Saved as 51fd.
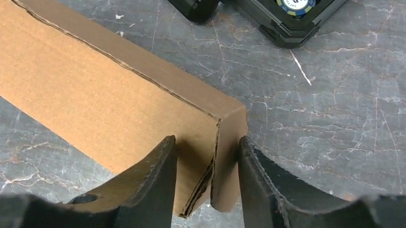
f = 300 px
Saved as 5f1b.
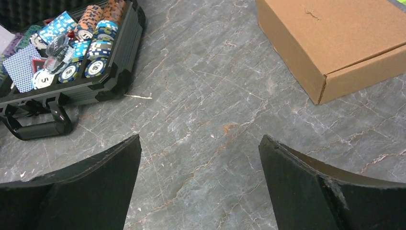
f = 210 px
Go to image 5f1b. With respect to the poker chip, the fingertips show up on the right side of the frame.
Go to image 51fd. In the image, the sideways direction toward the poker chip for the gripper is right.
